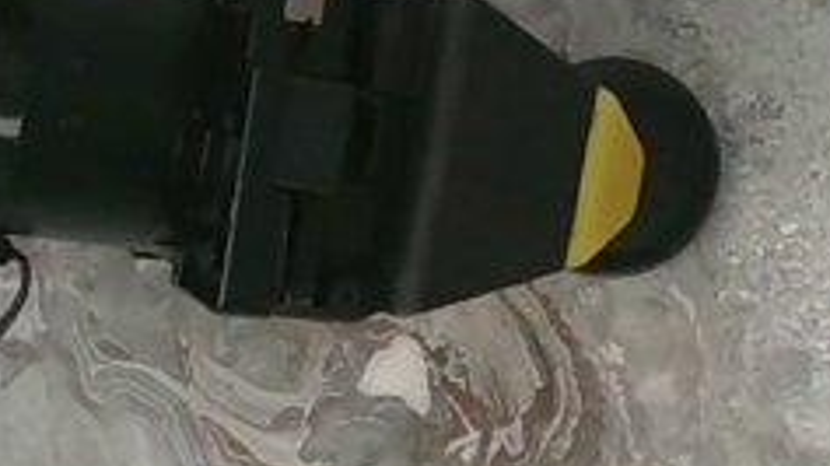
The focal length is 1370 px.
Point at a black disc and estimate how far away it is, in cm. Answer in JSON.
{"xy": [670, 124], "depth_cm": 29.7}
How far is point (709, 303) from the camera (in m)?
0.311
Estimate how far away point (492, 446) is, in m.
0.328
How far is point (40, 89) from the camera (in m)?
0.222
